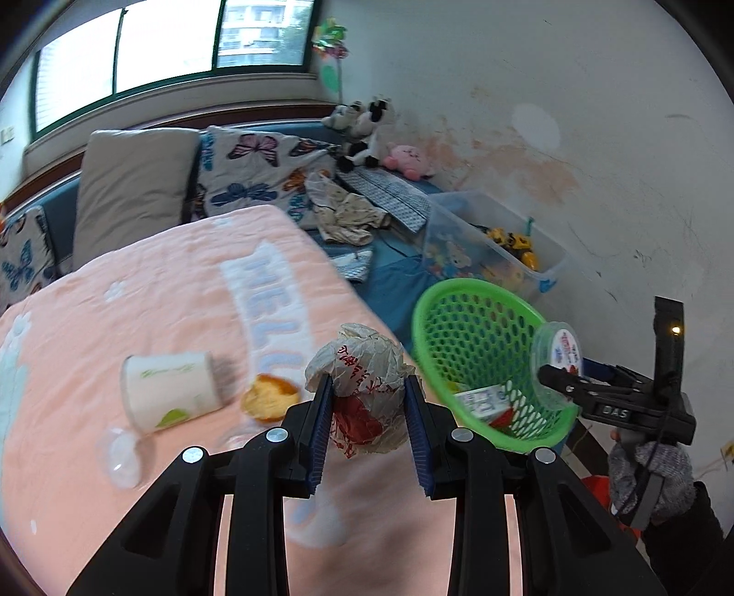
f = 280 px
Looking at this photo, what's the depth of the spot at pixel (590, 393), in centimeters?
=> about 15.5 centimeters
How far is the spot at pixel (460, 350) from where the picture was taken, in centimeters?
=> about 49.9 centimeters
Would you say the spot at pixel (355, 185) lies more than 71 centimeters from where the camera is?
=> yes
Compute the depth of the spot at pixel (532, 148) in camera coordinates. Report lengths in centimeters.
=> about 70.3 centimeters
